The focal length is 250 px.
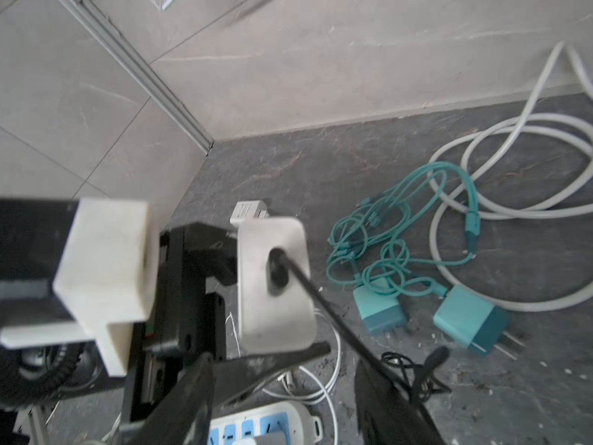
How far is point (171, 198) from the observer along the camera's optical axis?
0.723 m

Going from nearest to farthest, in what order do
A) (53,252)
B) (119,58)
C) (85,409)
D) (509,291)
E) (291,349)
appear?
(53,252), (291,349), (509,291), (85,409), (119,58)

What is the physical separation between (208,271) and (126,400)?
74 millimetres

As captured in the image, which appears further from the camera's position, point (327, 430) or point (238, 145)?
point (238, 145)

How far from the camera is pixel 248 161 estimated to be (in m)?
0.581

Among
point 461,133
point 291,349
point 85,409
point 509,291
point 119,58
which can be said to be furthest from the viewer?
point 119,58

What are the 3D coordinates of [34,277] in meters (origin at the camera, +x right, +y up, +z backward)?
(-0.068, -0.013, -0.061)

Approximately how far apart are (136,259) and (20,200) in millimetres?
38

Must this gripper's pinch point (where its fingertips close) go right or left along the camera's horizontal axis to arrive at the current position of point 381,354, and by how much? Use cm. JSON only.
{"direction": "right", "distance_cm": 9.4}

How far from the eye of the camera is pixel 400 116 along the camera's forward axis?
0.418 meters

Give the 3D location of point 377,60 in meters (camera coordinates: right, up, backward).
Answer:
(0.125, 0.236, -0.392)

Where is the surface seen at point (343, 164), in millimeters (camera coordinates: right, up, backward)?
(77, 92, -427)

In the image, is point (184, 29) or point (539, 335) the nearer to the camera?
point (539, 335)

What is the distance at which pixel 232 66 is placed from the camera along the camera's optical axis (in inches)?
20.08

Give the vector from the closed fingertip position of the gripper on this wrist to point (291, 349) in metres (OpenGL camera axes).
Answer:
(0.003, 0.003, -0.004)

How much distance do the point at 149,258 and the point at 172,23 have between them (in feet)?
1.923

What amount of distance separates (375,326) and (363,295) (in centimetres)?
3.2

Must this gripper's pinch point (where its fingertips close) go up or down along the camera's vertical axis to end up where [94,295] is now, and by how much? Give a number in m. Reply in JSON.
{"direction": "up", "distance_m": 0.031}

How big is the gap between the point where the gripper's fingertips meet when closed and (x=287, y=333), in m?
0.010

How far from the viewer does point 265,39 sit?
0.434 metres

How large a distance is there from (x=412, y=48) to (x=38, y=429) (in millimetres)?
934

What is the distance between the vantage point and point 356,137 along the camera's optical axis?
0.444 meters

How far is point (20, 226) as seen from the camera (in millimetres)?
67

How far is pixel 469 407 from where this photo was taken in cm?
21.7

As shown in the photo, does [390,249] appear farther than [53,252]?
Yes

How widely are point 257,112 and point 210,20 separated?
19.0 cm

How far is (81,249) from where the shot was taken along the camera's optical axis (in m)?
0.069
